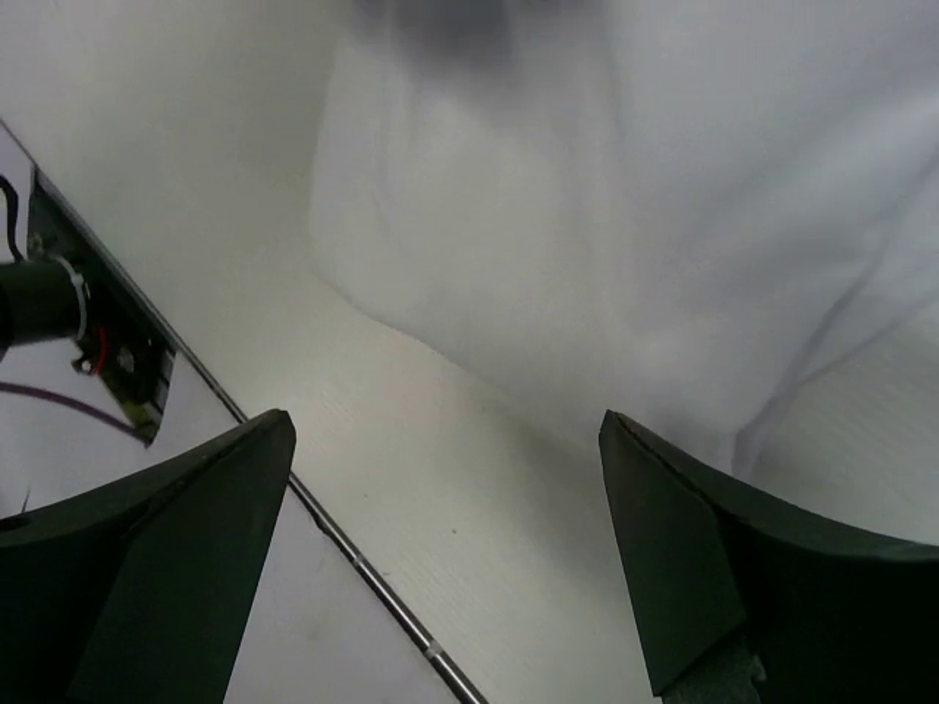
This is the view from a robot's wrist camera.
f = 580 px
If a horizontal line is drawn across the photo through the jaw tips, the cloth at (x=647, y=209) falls above it.
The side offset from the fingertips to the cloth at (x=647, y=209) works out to 0.07 m to the right.
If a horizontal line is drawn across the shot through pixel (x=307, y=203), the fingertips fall below it.
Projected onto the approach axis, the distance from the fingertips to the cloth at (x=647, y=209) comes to 0.08 m.
